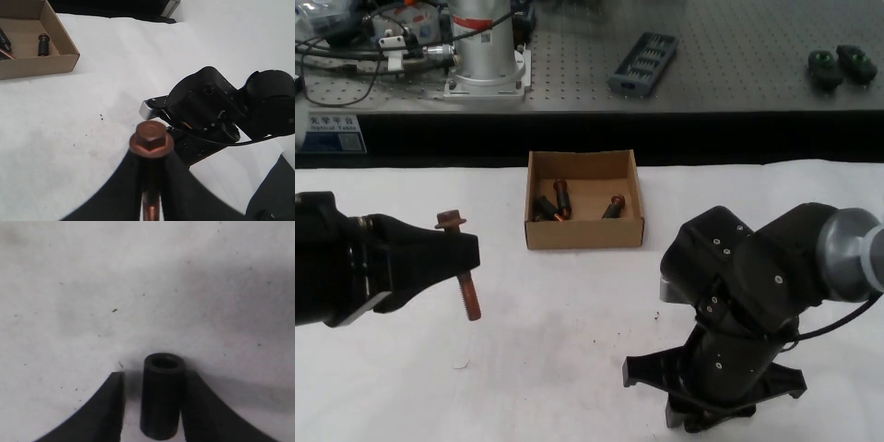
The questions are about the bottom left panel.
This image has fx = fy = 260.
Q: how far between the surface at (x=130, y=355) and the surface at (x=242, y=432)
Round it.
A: 2 in
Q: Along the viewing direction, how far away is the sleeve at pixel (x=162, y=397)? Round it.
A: 4 in
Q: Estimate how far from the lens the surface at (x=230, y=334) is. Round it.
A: 4 in
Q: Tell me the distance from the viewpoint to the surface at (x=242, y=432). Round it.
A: 3 in
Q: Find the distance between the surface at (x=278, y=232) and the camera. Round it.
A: 3 in
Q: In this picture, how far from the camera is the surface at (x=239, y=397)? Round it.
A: 4 in
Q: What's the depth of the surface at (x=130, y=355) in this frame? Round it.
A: 5 in
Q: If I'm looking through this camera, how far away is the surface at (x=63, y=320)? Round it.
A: 5 in
